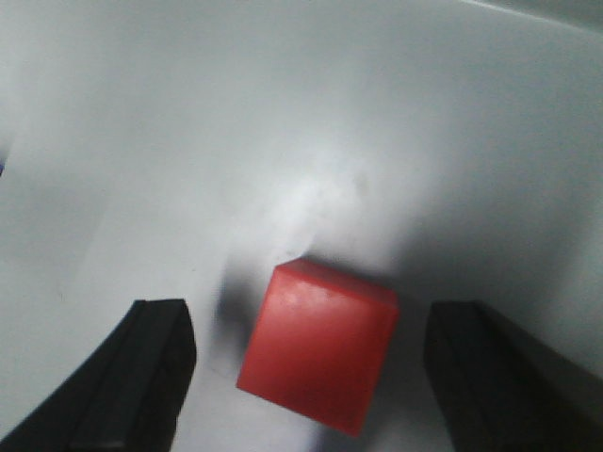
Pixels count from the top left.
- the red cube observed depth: 11.7 cm
